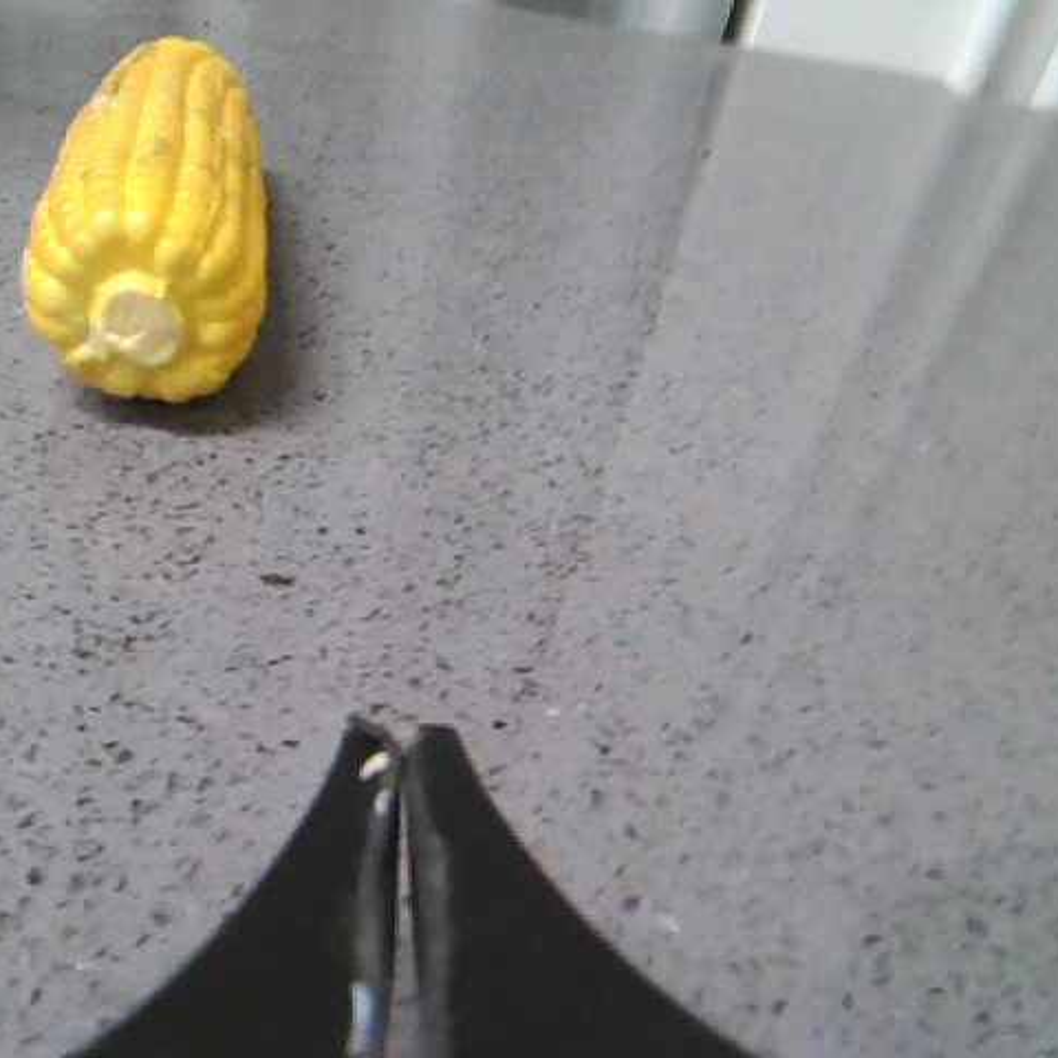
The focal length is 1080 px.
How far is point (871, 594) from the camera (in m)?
0.224
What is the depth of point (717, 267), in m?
0.350
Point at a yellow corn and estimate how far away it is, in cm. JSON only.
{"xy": [148, 236], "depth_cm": 20.7}
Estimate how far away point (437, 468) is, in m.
0.236
